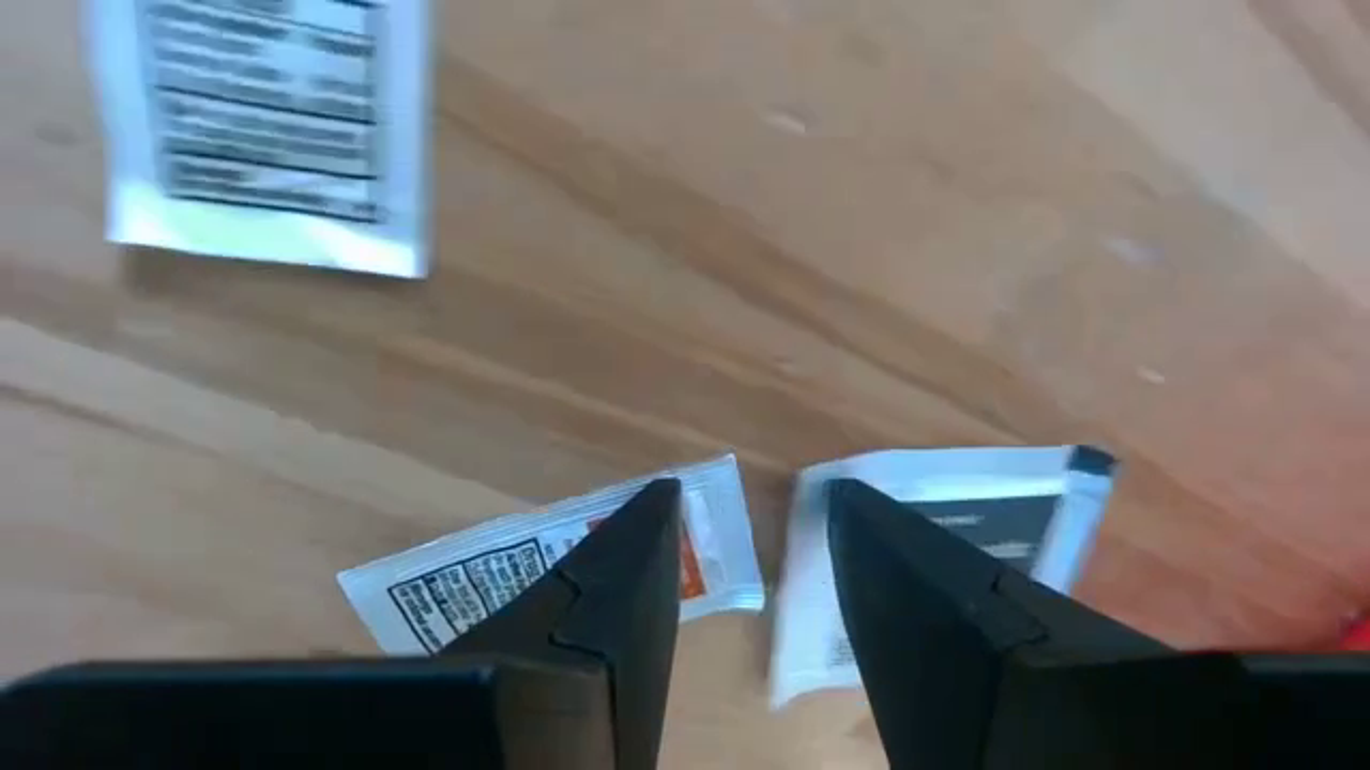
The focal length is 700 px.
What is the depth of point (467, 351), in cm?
10.1
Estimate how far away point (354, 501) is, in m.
0.113
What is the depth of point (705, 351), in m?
0.105
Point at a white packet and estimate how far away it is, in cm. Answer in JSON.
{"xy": [264, 93], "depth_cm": 8.1}
